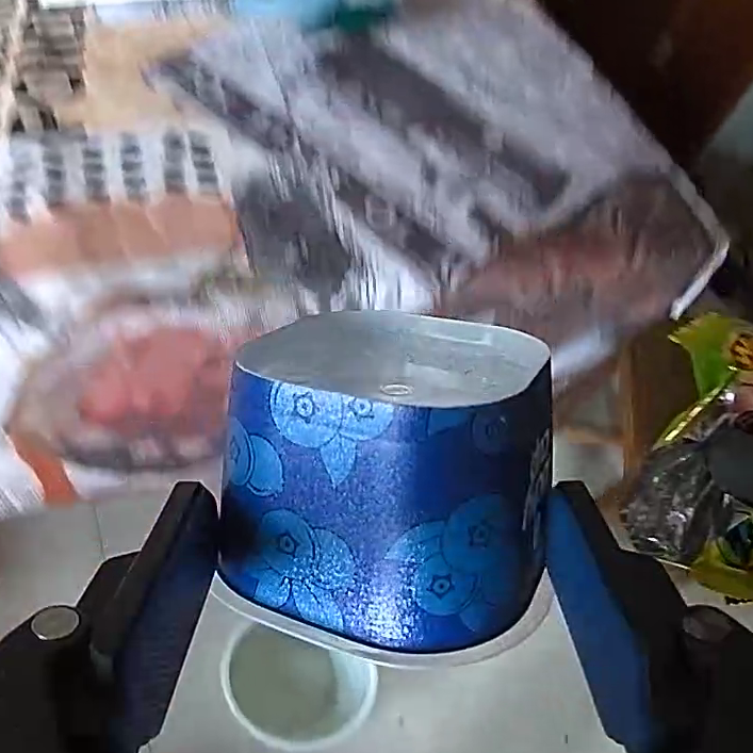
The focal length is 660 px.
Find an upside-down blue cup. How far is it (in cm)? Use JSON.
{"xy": [380, 485], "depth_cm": 9.7}
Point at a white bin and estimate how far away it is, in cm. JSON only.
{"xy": [296, 684], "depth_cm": 80.0}
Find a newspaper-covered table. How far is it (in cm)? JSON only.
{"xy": [60, 156], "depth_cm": 27.7}
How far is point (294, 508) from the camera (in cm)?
10.2
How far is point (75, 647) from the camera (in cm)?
6.7
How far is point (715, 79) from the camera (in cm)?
155.5
